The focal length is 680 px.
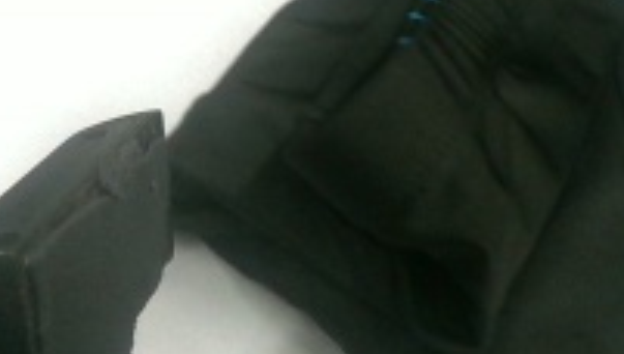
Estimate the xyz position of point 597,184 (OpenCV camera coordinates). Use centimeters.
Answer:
(9.8, 0.3, 22.3)

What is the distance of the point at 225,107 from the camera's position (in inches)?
8.70

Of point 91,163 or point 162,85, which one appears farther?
point 162,85

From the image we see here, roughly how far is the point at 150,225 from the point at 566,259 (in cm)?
15.0

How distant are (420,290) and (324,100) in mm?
70

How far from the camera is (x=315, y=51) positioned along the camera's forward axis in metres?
0.24

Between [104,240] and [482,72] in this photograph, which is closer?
[104,240]

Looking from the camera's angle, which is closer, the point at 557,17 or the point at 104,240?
the point at 104,240

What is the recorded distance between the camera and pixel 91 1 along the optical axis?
0.24 metres

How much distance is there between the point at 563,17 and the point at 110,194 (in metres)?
0.23

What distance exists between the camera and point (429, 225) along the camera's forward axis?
0.19 m

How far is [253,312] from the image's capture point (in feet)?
0.64

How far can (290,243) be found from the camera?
0.20 meters

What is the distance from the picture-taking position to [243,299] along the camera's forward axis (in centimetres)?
19.6

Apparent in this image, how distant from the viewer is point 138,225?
0.290ft

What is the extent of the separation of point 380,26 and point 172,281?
0.12 meters

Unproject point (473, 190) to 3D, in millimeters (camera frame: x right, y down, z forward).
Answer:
(50, 4, 206)
